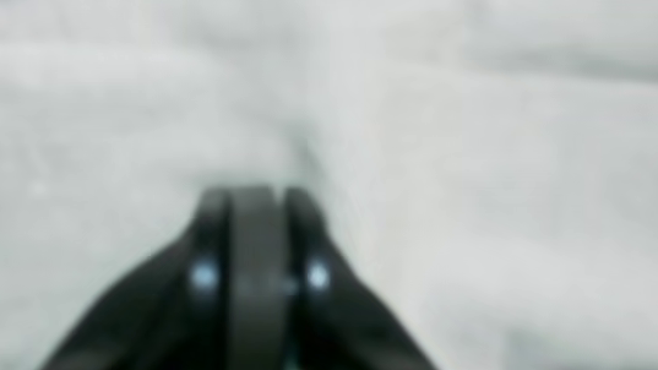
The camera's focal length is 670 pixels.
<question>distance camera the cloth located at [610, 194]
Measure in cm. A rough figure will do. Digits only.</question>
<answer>14</answer>
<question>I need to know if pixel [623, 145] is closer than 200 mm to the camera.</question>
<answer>Yes.</answer>
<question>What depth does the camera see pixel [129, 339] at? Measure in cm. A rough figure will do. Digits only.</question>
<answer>8</answer>
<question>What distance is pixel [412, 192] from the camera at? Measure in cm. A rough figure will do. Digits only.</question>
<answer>13</answer>
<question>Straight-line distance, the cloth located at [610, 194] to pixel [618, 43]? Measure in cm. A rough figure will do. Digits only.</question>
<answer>3</answer>
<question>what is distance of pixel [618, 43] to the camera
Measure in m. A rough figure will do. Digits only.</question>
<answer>0.14</answer>
